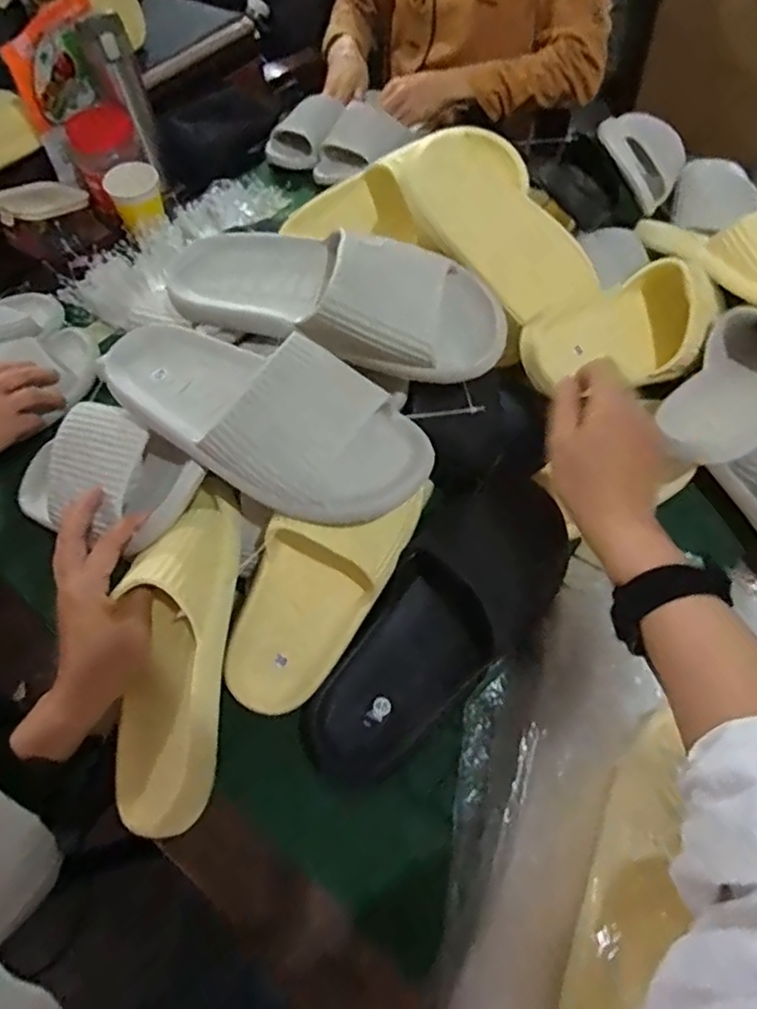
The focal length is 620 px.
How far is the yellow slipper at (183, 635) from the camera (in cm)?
44.1
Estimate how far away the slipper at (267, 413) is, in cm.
44.7
